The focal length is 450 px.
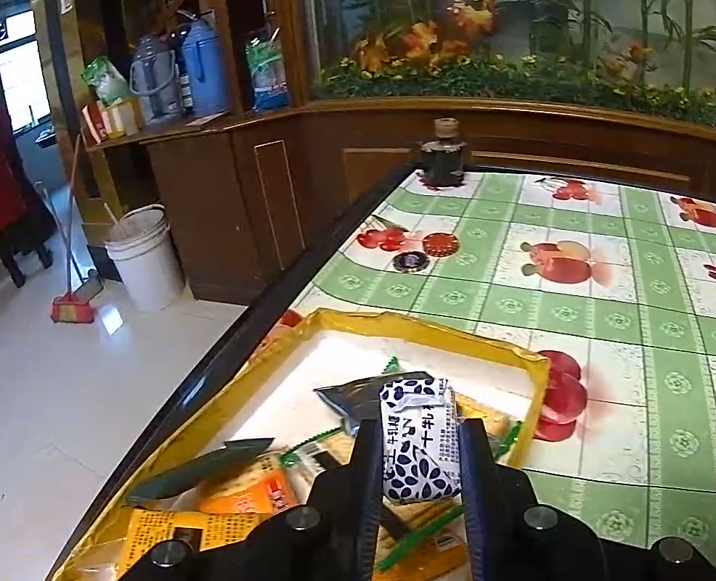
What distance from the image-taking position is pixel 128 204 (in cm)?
188.5

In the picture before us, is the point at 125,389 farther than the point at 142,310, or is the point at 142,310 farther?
the point at 142,310

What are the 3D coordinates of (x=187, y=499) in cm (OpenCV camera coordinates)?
(-10.3, 11.8, 22.7)

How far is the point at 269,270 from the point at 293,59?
2.499 feet

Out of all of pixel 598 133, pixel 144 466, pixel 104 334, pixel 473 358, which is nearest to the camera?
pixel 144 466

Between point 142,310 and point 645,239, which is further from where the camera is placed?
point 142,310

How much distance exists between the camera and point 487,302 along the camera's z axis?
0.386 metres

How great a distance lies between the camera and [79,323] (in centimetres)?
187.4

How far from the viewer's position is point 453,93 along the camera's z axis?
1.219 metres

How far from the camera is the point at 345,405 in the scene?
9.58 inches

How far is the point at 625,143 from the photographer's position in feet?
3.493

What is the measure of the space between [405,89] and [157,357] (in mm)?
1285

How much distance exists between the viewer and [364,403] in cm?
24.1

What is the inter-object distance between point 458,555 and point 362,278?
290 mm

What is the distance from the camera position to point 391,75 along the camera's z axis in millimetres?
1274

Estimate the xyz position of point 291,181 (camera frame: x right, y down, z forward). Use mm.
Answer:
(-235, -376, 1515)

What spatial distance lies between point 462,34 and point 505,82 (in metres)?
0.192

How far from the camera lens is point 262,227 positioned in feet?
5.125

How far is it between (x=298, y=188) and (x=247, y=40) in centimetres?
57.3

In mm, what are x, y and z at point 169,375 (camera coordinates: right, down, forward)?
(-683, 291, 1490)

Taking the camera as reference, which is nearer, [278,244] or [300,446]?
[300,446]

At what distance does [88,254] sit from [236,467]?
2.504 metres

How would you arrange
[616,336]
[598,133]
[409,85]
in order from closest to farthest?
[616,336] → [598,133] → [409,85]
